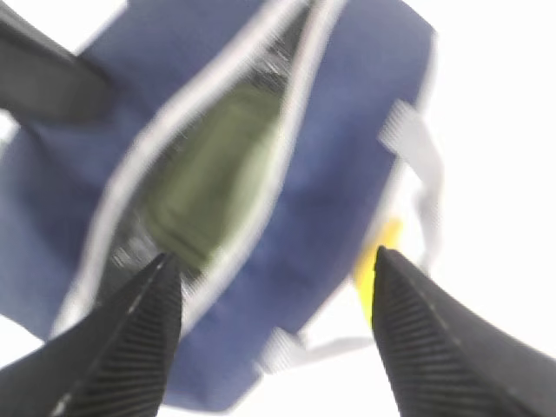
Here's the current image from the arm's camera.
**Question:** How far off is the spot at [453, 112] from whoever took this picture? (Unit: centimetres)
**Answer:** around 33.6 cm

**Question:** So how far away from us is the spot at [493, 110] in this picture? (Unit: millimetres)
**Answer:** around 329 mm

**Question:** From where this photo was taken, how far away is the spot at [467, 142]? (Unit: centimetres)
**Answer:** around 32.7 cm

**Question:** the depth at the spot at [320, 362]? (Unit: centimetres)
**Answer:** around 32.4 cm

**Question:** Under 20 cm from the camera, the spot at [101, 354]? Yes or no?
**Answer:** yes

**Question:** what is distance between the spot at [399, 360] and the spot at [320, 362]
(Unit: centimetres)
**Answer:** around 24.0 cm

